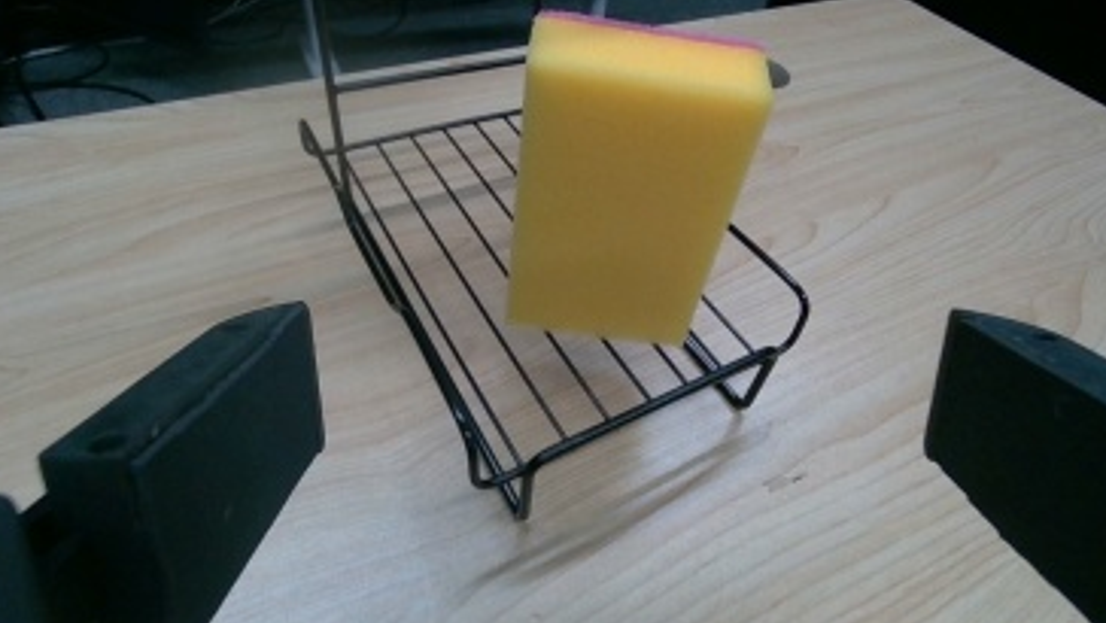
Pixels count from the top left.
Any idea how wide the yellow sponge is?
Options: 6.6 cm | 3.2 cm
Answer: 6.6 cm
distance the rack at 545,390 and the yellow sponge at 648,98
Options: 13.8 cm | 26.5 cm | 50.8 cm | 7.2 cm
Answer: 13.8 cm
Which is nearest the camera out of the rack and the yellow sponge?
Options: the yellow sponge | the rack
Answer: the yellow sponge
